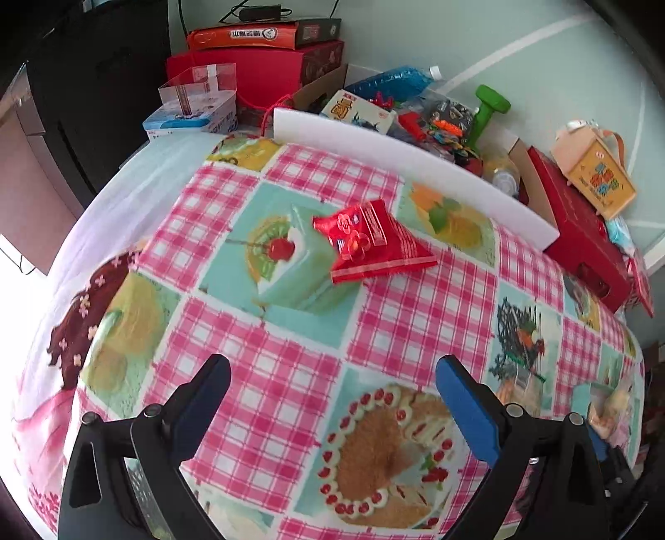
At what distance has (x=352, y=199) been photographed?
0.229 metres

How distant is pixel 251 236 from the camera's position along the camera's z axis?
0.664 ft

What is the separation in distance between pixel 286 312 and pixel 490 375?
18.6 cm

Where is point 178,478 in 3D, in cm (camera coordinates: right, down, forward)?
(-3.8, 4.7, 4.0)

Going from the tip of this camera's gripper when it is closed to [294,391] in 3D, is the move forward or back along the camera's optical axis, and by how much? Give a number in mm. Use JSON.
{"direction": "forward", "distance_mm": 32}

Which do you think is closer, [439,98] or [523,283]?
[523,283]

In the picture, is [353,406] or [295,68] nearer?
[353,406]

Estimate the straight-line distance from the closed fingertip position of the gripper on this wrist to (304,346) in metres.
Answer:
0.051

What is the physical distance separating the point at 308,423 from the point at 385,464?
0.214 ft

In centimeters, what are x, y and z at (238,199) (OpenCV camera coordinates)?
(-8.5, -7.9, 21.3)

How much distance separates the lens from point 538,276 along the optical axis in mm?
234

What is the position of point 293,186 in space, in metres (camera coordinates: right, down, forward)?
(-0.036, -0.094, 0.226)

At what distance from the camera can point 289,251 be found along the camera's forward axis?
202 millimetres

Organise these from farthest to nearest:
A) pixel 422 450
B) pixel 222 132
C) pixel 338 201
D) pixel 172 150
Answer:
pixel 222 132
pixel 172 150
pixel 338 201
pixel 422 450

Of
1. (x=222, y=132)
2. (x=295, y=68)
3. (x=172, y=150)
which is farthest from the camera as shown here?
(x=222, y=132)

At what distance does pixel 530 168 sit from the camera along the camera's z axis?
342 millimetres

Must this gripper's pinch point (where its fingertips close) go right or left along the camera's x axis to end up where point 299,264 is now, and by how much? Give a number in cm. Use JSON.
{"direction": "left", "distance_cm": 2.5}

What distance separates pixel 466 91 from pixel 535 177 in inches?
9.18

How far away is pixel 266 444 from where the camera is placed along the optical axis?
0.144 meters

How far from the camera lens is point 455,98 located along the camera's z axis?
0.390 m

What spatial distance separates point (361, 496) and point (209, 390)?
138 mm

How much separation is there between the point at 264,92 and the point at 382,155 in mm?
252

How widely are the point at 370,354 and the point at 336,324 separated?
3.4 cm

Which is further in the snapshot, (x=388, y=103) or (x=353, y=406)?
(x=388, y=103)

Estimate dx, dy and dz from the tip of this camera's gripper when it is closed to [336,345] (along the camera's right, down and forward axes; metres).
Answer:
(0.004, 0.008, 0.050)

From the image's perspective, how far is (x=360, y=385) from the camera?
0.560ft

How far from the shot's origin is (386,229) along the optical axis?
0.165 metres
